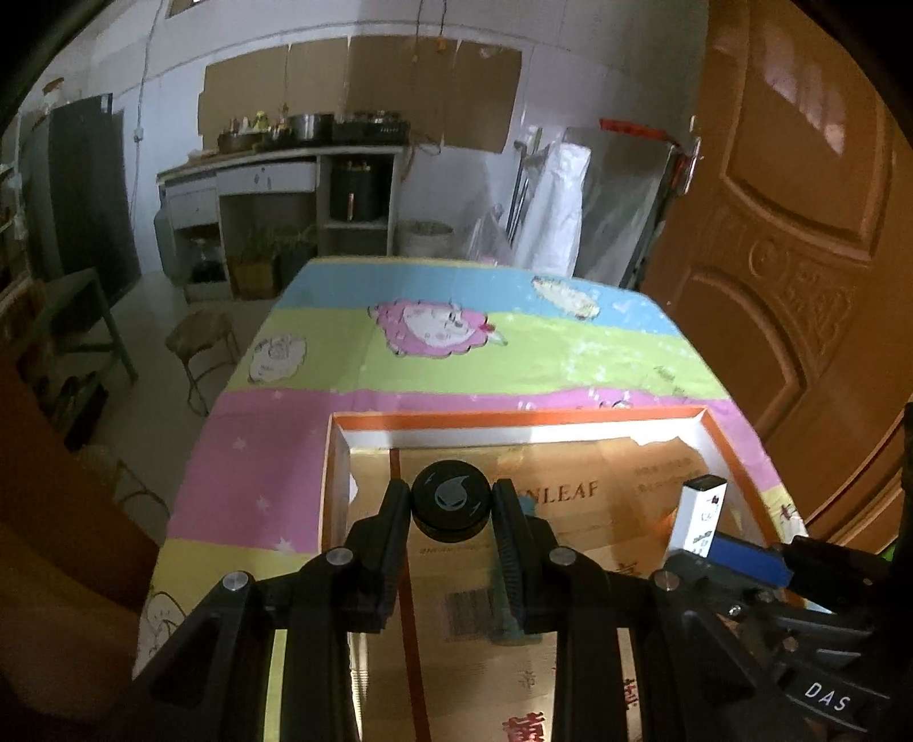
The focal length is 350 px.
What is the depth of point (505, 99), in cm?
133.0
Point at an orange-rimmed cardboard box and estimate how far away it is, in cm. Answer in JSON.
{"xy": [448, 670], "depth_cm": 12.7}
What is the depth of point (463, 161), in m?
1.556
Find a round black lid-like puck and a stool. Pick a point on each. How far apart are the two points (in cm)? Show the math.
Round black lid-like puck: pixel (451, 495), depth ≈ 12.1 cm
Stool: pixel (201, 328), depth ≈ 90.2 cm
Offset across the image ≈ 85.1 cm
Depth offset = 90.2 - 12.1 = 78.1 cm
Distance = √(offset across the image² + depth offset²) = √(85.1² + 78.1²) = 115.5 cm
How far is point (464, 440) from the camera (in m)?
0.224
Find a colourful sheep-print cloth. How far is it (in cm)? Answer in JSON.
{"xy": [359, 333], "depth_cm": 31.6}
